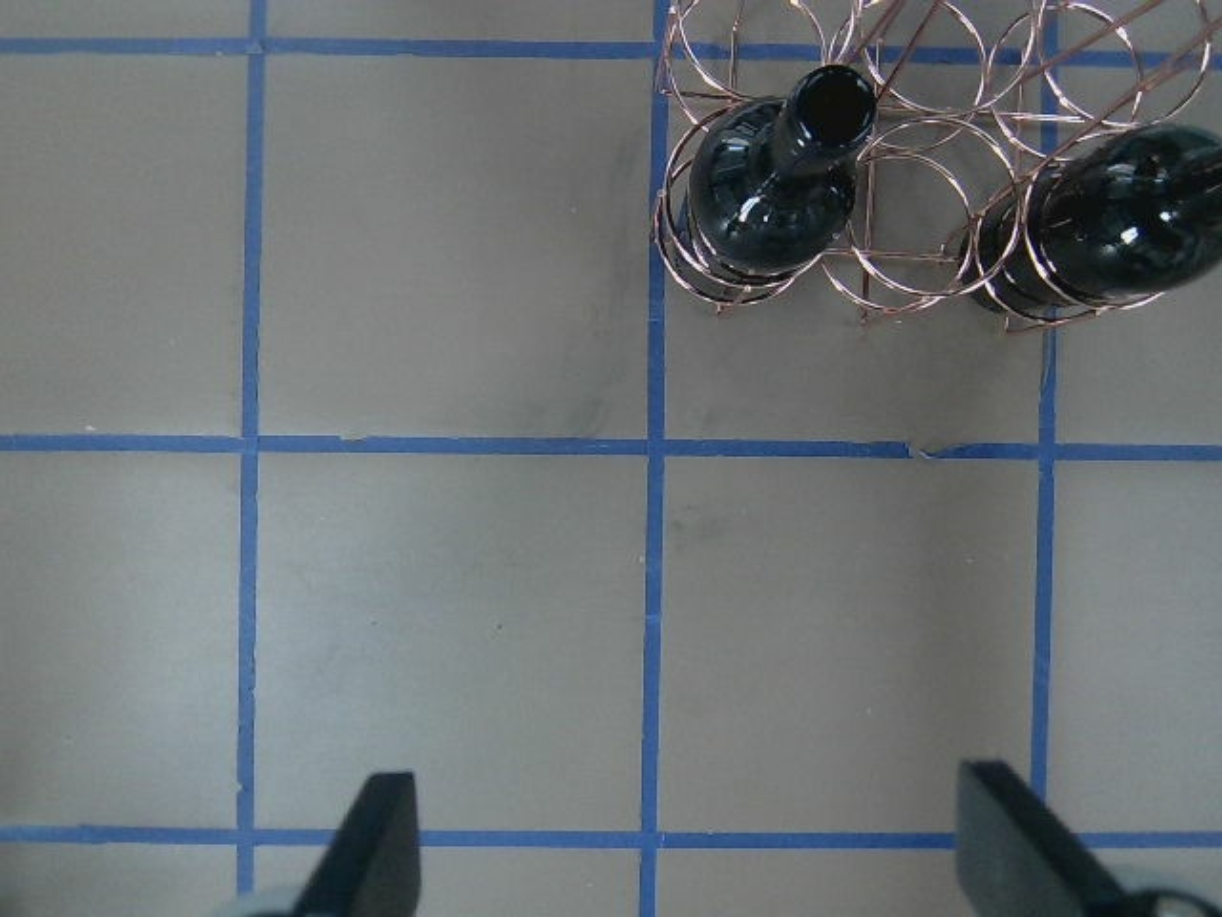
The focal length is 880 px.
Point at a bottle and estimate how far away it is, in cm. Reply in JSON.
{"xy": [1121, 218], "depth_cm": 37.1}
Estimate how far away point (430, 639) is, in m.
0.534
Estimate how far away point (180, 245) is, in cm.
52.9
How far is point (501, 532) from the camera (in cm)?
53.4
